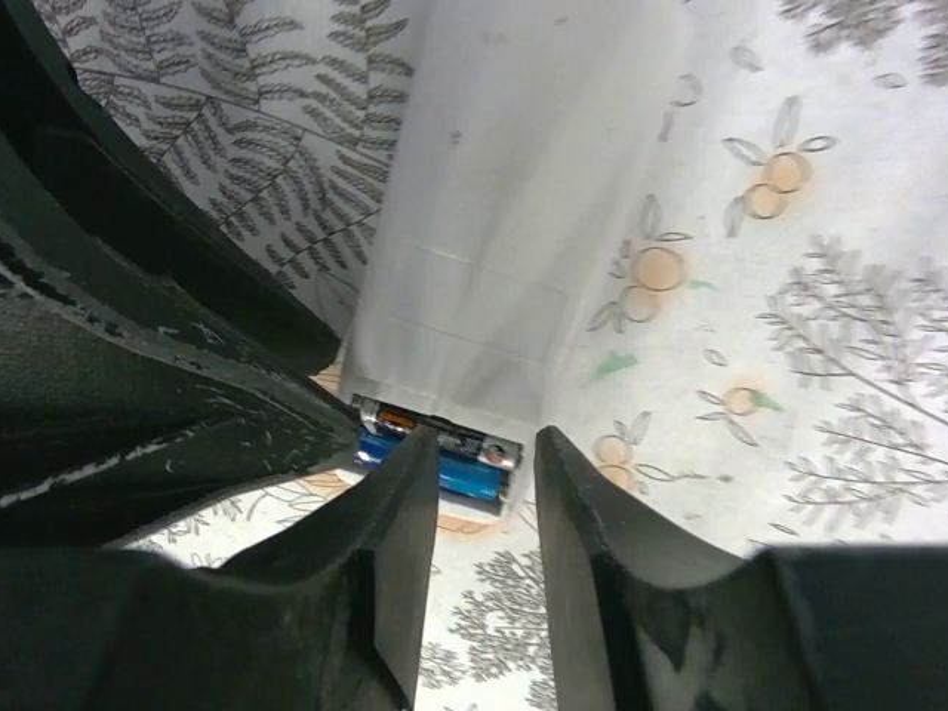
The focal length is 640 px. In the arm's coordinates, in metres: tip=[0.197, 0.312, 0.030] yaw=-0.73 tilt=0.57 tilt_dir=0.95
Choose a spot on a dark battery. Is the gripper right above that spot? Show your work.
Dark battery: pixel (388, 421)
Where the gripper would land: (488, 425)
Error right in the image ≈ -0.025 m
Error up in the image ≈ -0.001 m
Image right, in the arm's axes = (cos(yaw), sin(yaw)) = (cos(-0.73), sin(-0.73)) = (0.745, -0.667)
Image up, in the arm's axes = (-sin(yaw), cos(yaw)) = (0.667, 0.745)
Move = error right · image right + error up · image up = -0.025 · (0.745, -0.667) + (-0.001) · (0.667, 0.745) = (-0.019, 0.016) m
Target = tip + move = (0.197, 0.312) + (-0.019, 0.016) = (0.178, 0.328) m
Distance to move = √((-0.019)² + 0.016²) = 0.025 m
Lined up (within 0.02 m)? 0.025 ≥ 0.02, so no
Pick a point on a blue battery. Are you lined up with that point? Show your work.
Blue battery: pixel (471, 480)
Where the gripper would land: (488, 425)
Error right in the image ≈ -0.004 m
Error up in the image ≈ -0.016 m
Image right, in the arm's axes = (cos(yaw), sin(yaw)) = (cos(-0.73), sin(-0.73)) = (0.745, -0.667)
Image up, in the arm's axes = (-sin(yaw), cos(yaw)) = (0.667, 0.745)
Move = error right · image right + error up · image up = -0.004 · (0.745, -0.667) + (-0.016) · (0.667, 0.745) = (-0.014, -0.009) m
Target = tip + move = (0.197, 0.312) + (-0.014, -0.009) = (0.183, 0.303) m
Distance to move = √((-0.014)² + (-0.009)²) = 0.017 m
Lined up (within 0.02 m)? 0.017 < 0.02, so yes
